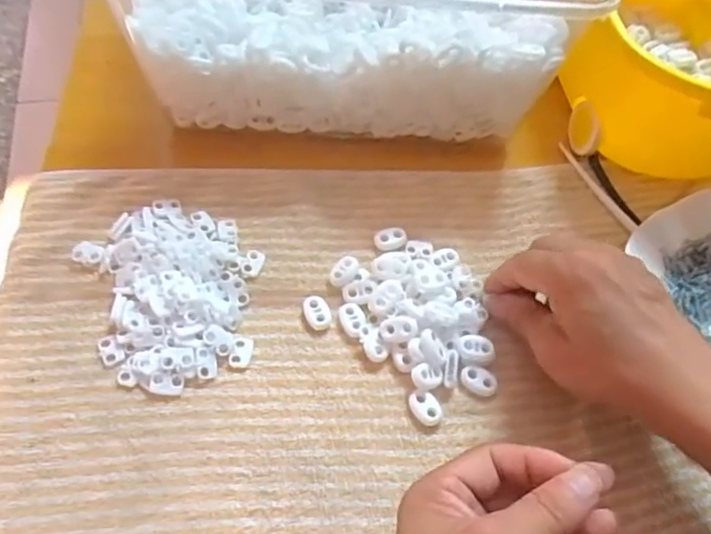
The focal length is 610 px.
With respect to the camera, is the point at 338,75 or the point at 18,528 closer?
the point at 18,528

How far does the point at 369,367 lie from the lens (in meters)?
0.365

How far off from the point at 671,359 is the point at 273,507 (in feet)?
0.703

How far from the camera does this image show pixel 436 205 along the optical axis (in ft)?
1.407

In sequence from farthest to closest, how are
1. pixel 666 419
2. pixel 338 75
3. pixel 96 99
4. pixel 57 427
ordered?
pixel 96 99 → pixel 338 75 → pixel 57 427 → pixel 666 419

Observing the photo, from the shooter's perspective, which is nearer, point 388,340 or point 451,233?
point 388,340

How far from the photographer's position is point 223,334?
1.189 feet

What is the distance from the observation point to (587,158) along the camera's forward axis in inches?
18.29

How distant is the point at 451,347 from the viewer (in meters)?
0.370

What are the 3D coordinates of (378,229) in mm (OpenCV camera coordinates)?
(16, -26, 416)

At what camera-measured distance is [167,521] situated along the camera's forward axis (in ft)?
1.028

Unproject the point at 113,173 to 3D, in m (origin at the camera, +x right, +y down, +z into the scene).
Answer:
(-0.169, -0.065, 0.429)

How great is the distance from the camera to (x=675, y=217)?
0.417 metres

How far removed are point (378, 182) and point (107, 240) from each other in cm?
18.6

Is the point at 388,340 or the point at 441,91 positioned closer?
the point at 388,340

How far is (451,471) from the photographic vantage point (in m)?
0.290

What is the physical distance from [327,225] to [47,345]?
0.611ft

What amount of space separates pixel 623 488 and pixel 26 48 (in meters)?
1.287

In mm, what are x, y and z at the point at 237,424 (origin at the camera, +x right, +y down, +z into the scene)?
(-66, 88, 342)

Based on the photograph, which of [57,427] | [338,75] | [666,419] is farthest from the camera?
[338,75]

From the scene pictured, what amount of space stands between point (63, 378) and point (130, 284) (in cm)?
6.4

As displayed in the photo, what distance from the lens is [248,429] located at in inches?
13.43

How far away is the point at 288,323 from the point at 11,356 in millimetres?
159
